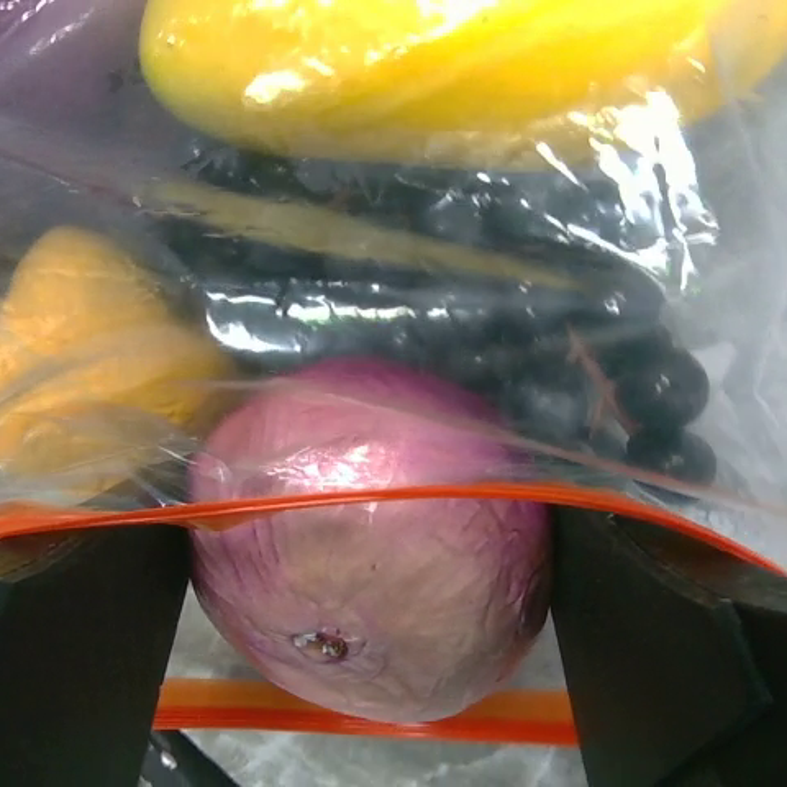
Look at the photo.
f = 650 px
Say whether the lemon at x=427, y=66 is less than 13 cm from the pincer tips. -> yep
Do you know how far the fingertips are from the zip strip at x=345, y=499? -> around 4.7 cm
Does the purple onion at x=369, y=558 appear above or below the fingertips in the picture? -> below
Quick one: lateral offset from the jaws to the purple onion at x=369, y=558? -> 0.2 cm to the right
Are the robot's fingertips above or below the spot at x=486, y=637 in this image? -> above
